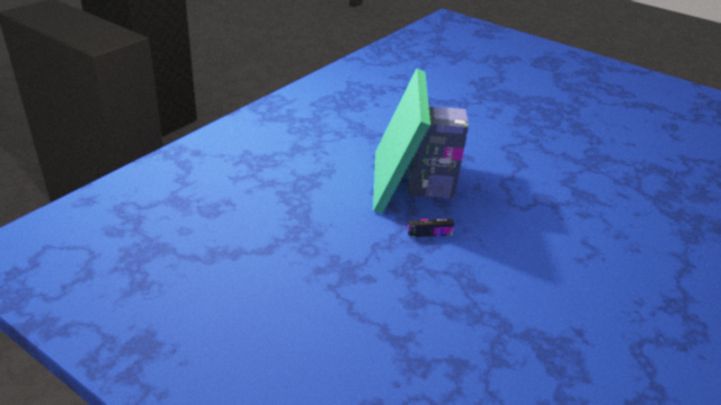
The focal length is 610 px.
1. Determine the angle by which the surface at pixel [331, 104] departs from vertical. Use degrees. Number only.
90
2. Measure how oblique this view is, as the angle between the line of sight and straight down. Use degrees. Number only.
53
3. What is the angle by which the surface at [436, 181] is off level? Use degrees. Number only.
90
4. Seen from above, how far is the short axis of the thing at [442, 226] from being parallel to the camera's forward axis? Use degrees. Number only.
9
